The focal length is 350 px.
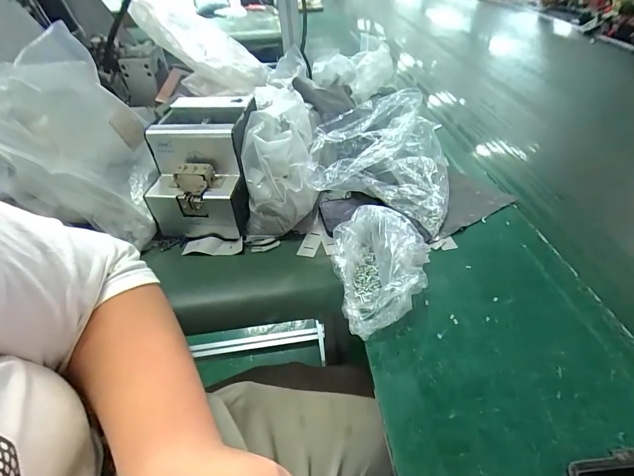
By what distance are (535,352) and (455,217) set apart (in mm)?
222

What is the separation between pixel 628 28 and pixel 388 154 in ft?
4.198

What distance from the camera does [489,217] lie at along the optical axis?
0.533 m

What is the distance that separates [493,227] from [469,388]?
0.263m

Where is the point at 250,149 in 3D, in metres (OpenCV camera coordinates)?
(-0.090, -0.118, 0.470)

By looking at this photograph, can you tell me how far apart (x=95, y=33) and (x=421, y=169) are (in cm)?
59.6

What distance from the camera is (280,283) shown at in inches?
18.15

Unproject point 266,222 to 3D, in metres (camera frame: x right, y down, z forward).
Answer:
(-0.072, -0.022, 0.490)

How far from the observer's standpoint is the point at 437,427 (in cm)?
32.2

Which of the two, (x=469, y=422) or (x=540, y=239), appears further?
(x=540, y=239)

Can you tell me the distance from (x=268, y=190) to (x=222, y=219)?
0.077m

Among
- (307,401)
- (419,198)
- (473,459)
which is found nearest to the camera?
(473,459)

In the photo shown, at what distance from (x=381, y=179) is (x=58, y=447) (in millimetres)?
474

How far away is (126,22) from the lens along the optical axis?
0.655 m

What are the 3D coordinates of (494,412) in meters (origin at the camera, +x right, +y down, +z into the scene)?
(0.167, 0.165, 0.330)

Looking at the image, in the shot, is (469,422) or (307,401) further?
(307,401)

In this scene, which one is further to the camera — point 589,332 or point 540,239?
point 540,239

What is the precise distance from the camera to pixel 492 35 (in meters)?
1.943

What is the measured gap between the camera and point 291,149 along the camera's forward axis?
0.480 meters

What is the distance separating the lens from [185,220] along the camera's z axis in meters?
0.503

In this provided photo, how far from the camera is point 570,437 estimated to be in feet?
1.022

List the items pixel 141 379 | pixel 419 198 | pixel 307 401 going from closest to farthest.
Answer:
1. pixel 141 379
2. pixel 307 401
3. pixel 419 198

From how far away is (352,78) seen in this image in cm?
79.2
